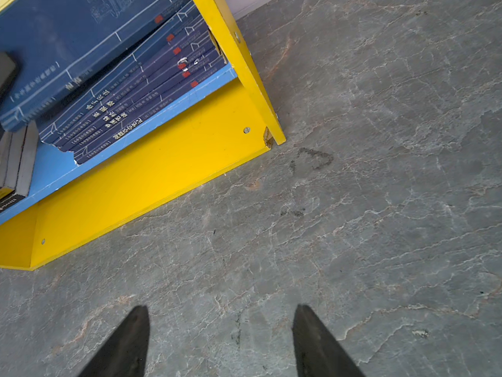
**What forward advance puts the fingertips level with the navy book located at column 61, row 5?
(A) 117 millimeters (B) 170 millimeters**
(B) 170 millimeters

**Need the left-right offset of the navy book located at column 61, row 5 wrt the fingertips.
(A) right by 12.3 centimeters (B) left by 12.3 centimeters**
(B) left by 12.3 centimeters

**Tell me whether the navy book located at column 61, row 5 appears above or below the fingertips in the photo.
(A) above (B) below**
(A) above

